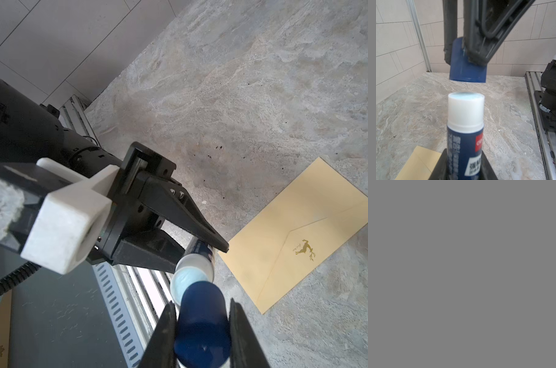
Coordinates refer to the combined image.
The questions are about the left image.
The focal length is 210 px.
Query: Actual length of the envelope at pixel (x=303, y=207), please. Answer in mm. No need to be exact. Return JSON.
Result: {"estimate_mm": 221}
